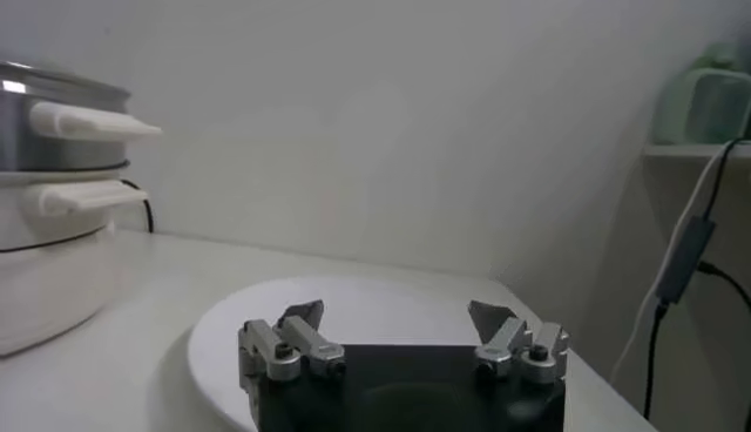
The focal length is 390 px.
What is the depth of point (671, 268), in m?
0.56
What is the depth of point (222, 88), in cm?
63.8
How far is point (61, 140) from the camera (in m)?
0.29
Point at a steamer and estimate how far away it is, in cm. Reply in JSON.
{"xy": [47, 117], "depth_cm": 27.3}
